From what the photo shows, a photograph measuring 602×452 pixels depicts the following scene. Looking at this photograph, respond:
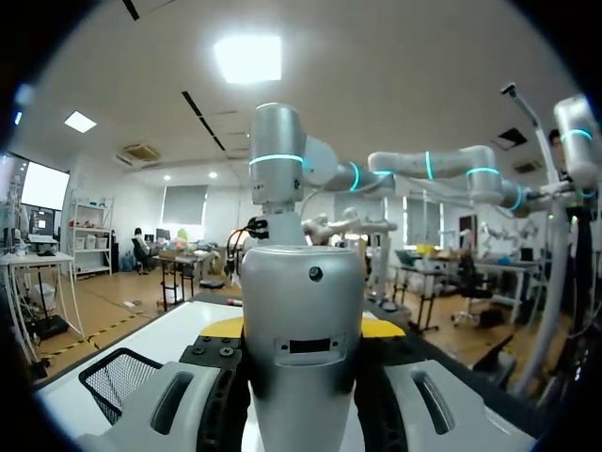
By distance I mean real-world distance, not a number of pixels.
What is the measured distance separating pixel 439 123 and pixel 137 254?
657.9cm

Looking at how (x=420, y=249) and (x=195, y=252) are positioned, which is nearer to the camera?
(x=195, y=252)

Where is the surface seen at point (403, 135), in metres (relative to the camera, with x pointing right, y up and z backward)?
(1.489, 1.495, -2.526)

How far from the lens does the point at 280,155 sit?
31.5 cm

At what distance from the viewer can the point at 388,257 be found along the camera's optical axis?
219.3 cm

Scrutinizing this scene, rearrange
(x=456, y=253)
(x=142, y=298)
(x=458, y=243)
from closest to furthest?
(x=142, y=298), (x=456, y=253), (x=458, y=243)

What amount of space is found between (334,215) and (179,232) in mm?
3772

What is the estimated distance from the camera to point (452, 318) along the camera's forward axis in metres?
2.031

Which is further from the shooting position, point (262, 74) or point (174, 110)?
point (174, 110)

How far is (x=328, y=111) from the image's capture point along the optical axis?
7.316 feet

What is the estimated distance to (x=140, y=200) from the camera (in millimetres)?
3872

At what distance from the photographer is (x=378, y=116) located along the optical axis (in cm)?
219.4

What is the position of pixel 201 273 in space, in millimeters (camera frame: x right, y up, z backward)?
(-1897, -743, -3242)

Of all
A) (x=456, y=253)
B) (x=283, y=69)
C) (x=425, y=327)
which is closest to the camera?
(x=283, y=69)

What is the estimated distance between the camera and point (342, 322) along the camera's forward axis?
0.230 feet

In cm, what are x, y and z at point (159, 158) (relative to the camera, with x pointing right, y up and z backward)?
(-315.2, 160.0, -322.8)

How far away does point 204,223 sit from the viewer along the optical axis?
4.567 m

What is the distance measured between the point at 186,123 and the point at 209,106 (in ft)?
1.944

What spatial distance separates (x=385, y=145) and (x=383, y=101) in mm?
1178

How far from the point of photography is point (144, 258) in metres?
3.688

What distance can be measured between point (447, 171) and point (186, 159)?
14.752 feet

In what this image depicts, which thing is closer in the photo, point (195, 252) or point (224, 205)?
point (195, 252)

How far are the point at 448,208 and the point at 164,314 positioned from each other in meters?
5.985
